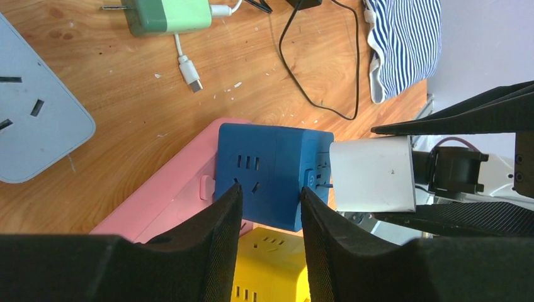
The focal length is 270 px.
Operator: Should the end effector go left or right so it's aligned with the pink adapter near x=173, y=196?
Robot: Left
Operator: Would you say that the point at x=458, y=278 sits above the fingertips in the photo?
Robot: No
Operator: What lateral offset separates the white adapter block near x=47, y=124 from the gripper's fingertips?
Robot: 100 mm to the left
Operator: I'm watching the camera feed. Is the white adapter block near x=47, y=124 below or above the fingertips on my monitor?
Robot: Above
